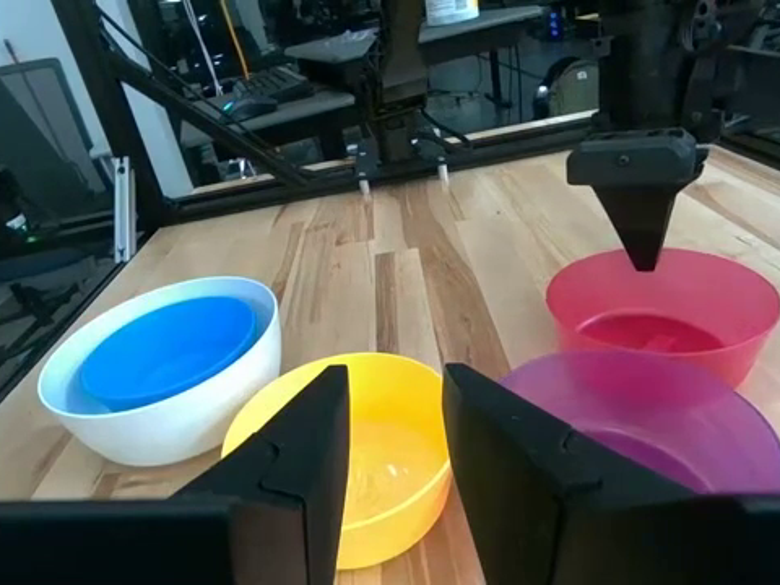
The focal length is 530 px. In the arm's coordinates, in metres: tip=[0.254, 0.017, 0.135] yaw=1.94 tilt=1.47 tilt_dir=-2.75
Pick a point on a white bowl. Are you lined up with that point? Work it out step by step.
White bowl: pixel (148, 426)
Going straight down, the gripper lands: below the picture
Offset right in the picture ≈ -0.148 m
Offset up in the picture ≈ 0.138 m
Picture right, in the arm's axes = (cos(yaw), sin(yaw)) = (cos(1.94), sin(1.94)) = (-0.361, 0.933)
Picture up, in the arm's axes = (-sin(yaw), cos(yaw)) = (-0.933, -0.361)
Move = offset right × picture right + offset up × picture up = -0.148 × (-0.361, 0.933) + 0.138 × (-0.933, -0.361) = (-0.075, -0.188) m
New position = tip + move = (0.254, 0.017) + (-0.075, -0.188) = (0.179, -0.171) m
Distance to move = √((-0.075)² + (-0.188)²) = 0.202 m
Lined up (within 0.02 m)? 0.202 ≥ 0.02, so no
